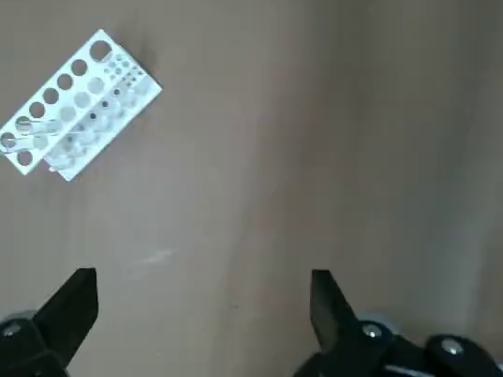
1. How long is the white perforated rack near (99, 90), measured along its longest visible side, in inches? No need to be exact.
9 in
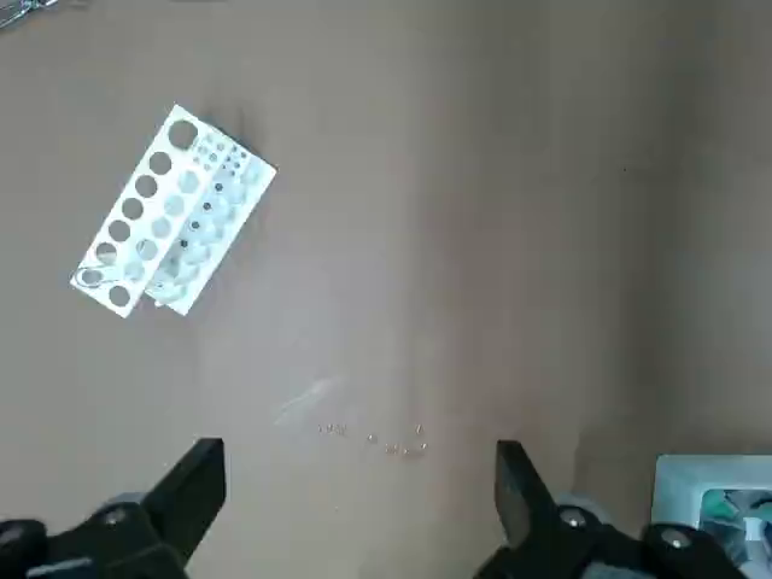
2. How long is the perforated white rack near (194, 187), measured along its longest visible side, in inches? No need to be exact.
9 in
